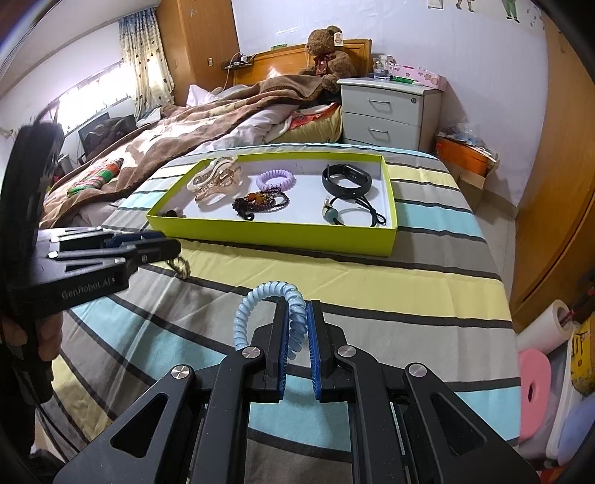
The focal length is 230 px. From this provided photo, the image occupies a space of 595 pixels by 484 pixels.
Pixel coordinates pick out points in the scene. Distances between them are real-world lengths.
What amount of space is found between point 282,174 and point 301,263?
0.524 feet

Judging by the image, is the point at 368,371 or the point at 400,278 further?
the point at 400,278

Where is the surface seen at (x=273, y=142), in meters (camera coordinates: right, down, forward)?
(-0.085, -0.418, 0.816)

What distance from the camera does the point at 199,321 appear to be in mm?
168

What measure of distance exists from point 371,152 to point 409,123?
2.043 feet

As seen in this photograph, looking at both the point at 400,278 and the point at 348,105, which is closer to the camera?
the point at 400,278

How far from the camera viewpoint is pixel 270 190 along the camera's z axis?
0.883ft

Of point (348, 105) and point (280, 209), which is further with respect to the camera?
point (348, 105)

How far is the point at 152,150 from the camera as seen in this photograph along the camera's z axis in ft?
2.212

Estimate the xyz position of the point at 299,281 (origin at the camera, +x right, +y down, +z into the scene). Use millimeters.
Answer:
(3, 26, 186)

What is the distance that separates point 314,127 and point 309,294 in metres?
0.932

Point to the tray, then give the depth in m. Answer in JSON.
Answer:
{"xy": [275, 235], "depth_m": 0.201}

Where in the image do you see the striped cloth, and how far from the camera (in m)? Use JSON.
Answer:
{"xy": [372, 283], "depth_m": 0.176}

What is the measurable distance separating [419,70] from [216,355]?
1315mm

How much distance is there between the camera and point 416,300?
159 millimetres

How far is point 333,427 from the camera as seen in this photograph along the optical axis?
106 mm

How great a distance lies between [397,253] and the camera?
193 mm

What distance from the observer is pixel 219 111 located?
1049 mm

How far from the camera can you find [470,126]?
2.639 feet

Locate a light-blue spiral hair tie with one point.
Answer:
[273,298]
